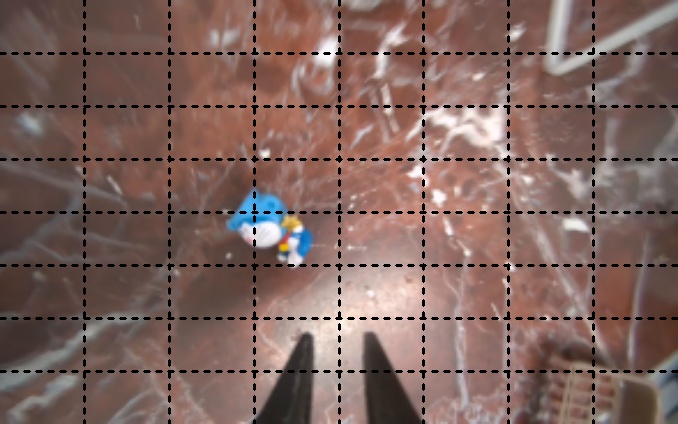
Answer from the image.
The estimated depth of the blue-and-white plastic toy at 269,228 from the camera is 5.1 inches.
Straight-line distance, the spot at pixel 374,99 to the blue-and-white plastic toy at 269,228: 4.4 inches.
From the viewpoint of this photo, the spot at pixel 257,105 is 6.0 inches away.
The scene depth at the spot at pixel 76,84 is 5.3 inches.
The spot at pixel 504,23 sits 7.5 inches from the camera.
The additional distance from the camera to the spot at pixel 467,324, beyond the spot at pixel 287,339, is 1.0 inches.
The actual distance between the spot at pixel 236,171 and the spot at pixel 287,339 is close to 4.2 inches.
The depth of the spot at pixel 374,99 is 6.7 inches.
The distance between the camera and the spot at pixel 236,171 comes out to 5.9 inches.
